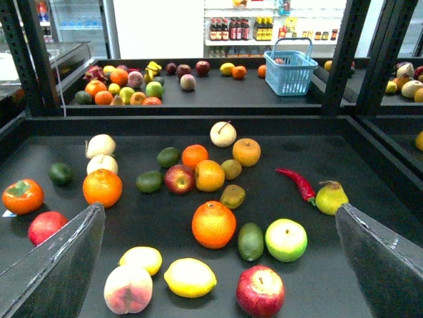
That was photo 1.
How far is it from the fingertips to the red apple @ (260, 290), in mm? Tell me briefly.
approx 436 mm
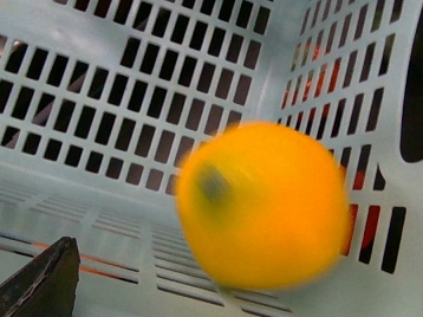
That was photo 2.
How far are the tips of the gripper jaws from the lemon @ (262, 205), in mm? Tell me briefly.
Estimated at 92 mm.
